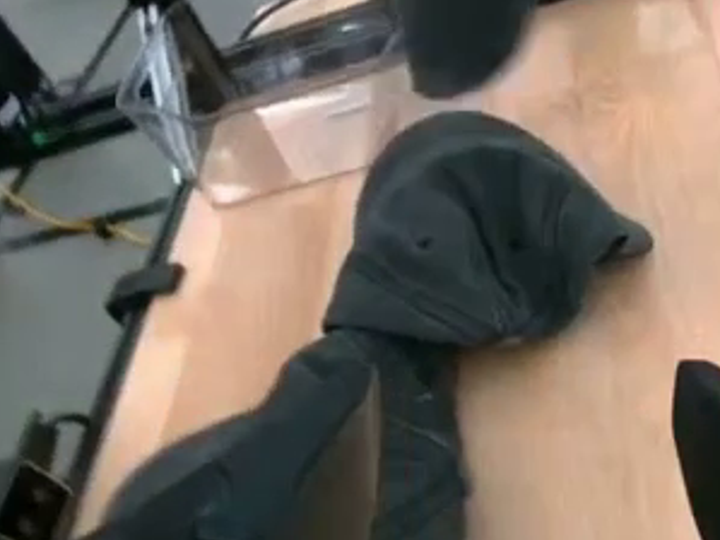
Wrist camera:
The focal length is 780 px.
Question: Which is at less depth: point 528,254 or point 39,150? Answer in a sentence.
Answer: The nearer one is point 528,254.

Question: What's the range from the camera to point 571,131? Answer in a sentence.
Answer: That's 52.4 cm.

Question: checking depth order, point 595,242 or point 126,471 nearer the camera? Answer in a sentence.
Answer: Pretty sure it's point 595,242.

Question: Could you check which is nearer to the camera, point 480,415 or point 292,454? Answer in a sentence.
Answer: It's point 292,454.

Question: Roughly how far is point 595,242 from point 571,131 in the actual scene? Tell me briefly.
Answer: Around 15.3 cm, point to point.

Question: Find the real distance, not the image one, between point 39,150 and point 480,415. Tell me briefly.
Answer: 61.5 cm

